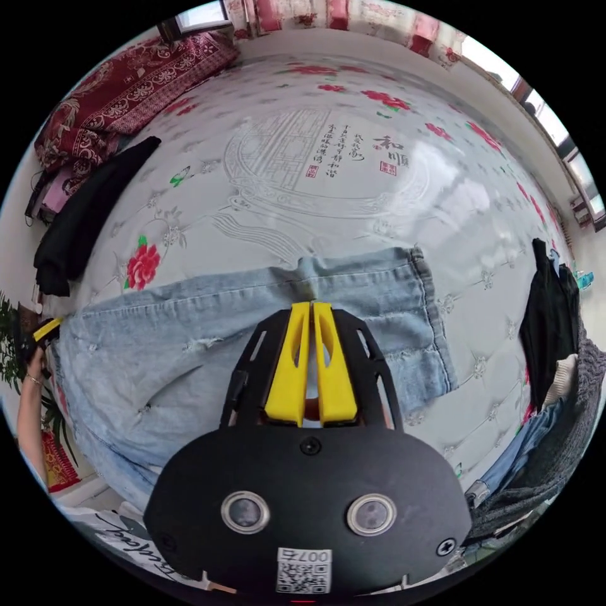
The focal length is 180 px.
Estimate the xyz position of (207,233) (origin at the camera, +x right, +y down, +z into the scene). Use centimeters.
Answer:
(-14.1, -11.2, 22.4)

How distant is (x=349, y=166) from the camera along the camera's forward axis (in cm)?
23.1

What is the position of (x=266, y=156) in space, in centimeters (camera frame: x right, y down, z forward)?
(-6.6, -26.9, 23.9)

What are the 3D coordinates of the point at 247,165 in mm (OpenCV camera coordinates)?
(-98, -248, 238)

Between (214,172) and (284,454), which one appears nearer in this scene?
(284,454)

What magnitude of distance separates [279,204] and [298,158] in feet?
0.37

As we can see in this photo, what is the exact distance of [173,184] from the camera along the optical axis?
243mm

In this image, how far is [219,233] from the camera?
223 millimetres

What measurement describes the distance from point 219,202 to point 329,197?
16.8cm

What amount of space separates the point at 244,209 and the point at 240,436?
266mm

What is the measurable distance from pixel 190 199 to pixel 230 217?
0.342ft

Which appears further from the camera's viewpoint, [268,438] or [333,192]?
[333,192]

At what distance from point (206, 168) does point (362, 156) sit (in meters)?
0.29

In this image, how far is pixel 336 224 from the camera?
0.22 meters

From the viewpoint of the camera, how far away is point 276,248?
0.712ft

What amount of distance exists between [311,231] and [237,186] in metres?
0.15

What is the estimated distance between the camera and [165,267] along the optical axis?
221 mm

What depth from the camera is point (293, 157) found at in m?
0.24

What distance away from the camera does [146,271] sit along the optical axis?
0.22m

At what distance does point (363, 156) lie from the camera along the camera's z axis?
234 mm
